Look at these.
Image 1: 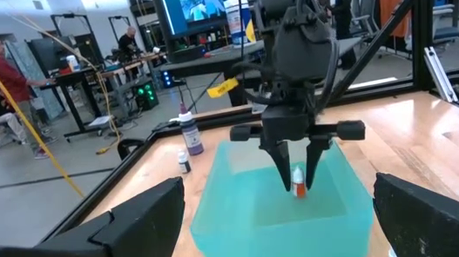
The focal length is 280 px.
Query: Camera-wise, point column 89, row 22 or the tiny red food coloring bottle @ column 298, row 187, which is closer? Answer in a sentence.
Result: Looking at point column 89, row 22 and the tiny red food coloring bottle @ column 298, row 187, the camera sits closer to the tiny red food coloring bottle @ column 298, row 187.
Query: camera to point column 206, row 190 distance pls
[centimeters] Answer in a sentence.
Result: In camera coordinates, point column 206, row 190 has a depth of 36cm.
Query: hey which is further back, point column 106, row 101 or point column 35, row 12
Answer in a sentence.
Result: Of point column 106, row 101 and point column 35, row 12, the camera is farther from point column 35, row 12.
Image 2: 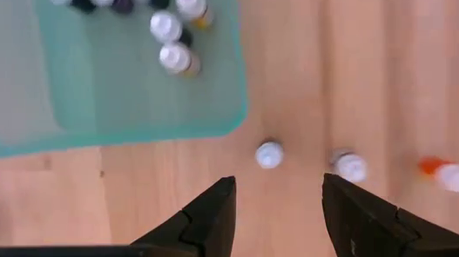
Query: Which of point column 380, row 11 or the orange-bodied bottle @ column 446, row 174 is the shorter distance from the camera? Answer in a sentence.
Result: Looking at point column 380, row 11 and the orange-bodied bottle @ column 446, row 174, what sits nearer the lens is the orange-bodied bottle @ column 446, row 174.
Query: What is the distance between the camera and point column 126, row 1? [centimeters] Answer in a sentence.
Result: Relative to the camera, point column 126, row 1 sits at a depth of 22cm.
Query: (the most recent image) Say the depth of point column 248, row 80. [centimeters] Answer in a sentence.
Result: Looking through the camera, point column 248, row 80 is about 23cm away.
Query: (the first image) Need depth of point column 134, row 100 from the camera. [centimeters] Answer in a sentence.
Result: Seen from the camera, point column 134, row 100 lies at a depth of 398cm.
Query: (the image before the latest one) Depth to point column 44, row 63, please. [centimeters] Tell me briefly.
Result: Point column 44, row 63 lies at roughly 363cm from the camera.
